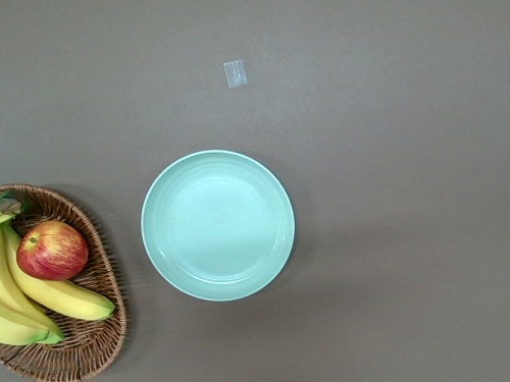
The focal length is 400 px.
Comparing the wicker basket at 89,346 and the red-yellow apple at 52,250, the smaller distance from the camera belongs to the red-yellow apple.
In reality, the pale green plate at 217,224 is 7.8 inches wide.
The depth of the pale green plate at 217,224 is 20.9 inches.
